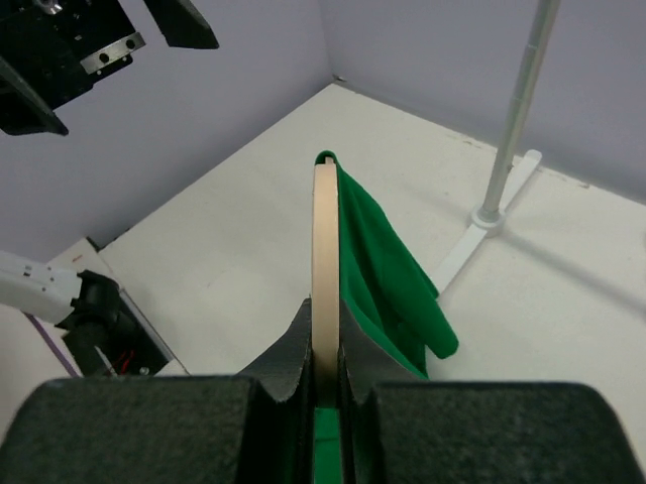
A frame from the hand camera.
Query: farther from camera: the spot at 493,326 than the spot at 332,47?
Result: No.
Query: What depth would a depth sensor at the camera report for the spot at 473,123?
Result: About 83.7 centimeters.
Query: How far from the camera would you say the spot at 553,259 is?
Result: About 62.5 centimeters.
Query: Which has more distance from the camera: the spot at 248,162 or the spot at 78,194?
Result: The spot at 248,162.
